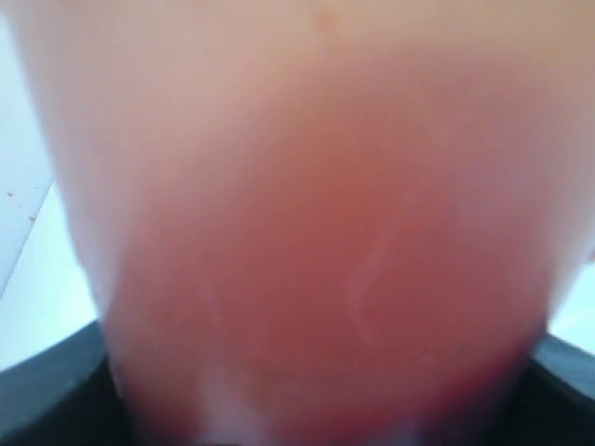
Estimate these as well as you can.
From the lens, pixel x=58, y=328 is about 13.9 inches away.
The camera is separated from pixel x=19, y=172 by 17.5 inches.
Relative to the camera, pixel x=24, y=128 is deeper than pixel x=73, y=288 by 3.3 inches.
The real-world distance between pixel x=41, y=171 and pixel x=24, y=128 is approximately 1.7 inches.
Of pixel x=41, y=171 and pixel x=21, y=322, the one with the larger depth is pixel x=41, y=171.
The segment joining pixel x=73, y=288 and pixel x=21, y=322 has a length of 2.5 inches.
Pixel x=17, y=219 sits 17.3 inches from the camera.
